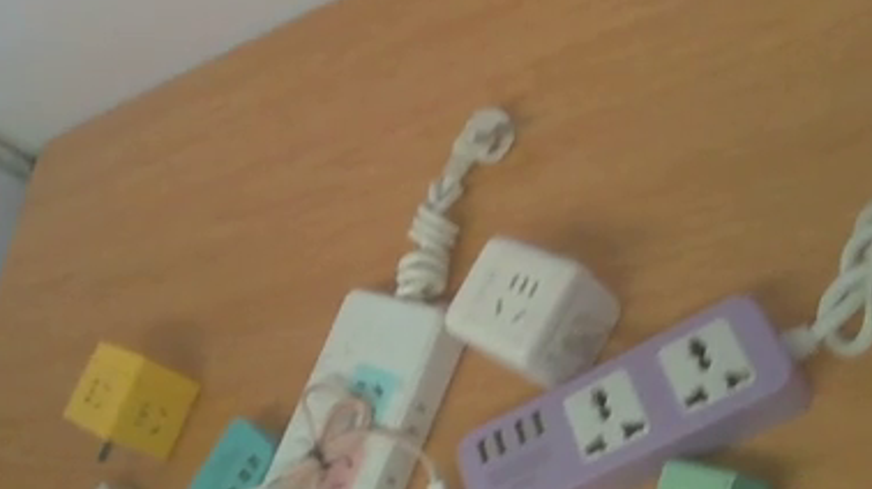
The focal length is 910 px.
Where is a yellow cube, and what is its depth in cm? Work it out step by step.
Pixel: (132, 402)
Endpoints: (81, 378), (184, 426)
Span in the image = sqrt((184 - 81)**2 + (426 - 378)**2) = 114 px
Physical span ~ 7.8 cm
Depth = focal length * physical span / span in the image = 910 * 7.8 / 114 = 62.3 cm
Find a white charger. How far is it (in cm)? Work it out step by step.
Pixel: (527, 305)
Endpoints: (469, 274), (600, 347)
Span in the image = sqrt((600 - 469)**2 + (347 - 274)**2) = 150 px
Physical span ~ 7.4 cm
Depth = focal length * physical span / span in the image = 910 * 7.4 / 150 = 44.9 cm
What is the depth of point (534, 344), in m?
0.417
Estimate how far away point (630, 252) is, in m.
0.471
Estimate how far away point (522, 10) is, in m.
0.606
